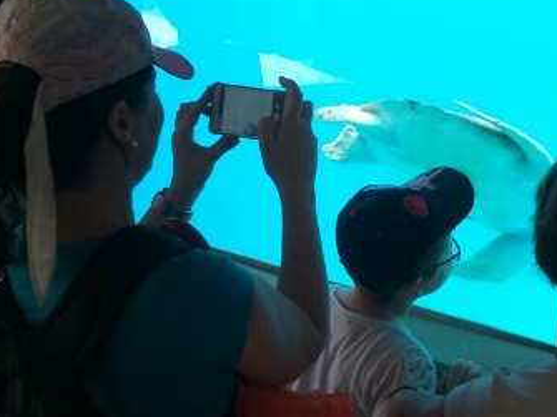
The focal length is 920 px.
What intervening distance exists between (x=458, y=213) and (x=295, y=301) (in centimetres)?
51

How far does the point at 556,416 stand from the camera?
47.5 inches

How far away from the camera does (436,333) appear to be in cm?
259

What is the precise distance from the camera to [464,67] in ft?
16.4

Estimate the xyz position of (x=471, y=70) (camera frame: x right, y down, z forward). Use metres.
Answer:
(1.05, -0.75, 4.97)

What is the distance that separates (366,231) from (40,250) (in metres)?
0.68

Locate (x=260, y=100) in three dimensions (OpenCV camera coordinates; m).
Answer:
(-0.03, -0.20, 1.69)

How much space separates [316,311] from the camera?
4.48 ft

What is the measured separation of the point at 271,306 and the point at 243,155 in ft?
13.7

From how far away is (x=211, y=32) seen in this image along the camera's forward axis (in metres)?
4.61

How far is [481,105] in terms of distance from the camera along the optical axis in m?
5.00

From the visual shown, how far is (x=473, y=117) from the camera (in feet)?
9.10

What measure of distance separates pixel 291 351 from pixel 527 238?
169 centimetres

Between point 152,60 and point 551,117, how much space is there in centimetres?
335

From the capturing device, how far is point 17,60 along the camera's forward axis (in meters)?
1.30

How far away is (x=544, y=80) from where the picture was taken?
14.4ft

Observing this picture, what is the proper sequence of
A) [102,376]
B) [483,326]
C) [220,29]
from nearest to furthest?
[102,376] → [483,326] → [220,29]

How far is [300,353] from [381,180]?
2.80 metres

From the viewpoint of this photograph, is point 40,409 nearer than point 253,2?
Yes

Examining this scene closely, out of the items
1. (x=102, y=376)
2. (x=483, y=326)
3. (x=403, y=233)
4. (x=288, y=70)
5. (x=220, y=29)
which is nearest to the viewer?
(x=102, y=376)

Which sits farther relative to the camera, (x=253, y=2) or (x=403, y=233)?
(x=253, y=2)

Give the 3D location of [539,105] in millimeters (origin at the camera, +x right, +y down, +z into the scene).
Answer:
(1297, -512, 4513)

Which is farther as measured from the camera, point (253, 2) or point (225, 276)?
point (253, 2)
